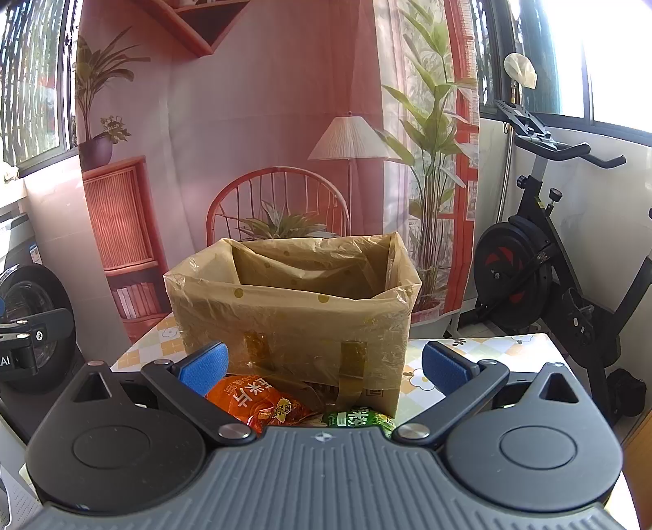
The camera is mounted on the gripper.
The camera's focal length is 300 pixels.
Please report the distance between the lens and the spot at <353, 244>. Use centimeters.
46.8 cm

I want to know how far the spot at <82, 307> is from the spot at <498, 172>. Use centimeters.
199.2 cm

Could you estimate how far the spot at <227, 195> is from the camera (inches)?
28.9 in

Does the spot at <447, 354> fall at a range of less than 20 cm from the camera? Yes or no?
yes

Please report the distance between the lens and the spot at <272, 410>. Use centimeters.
25.4 cm

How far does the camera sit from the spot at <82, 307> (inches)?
38.6 in

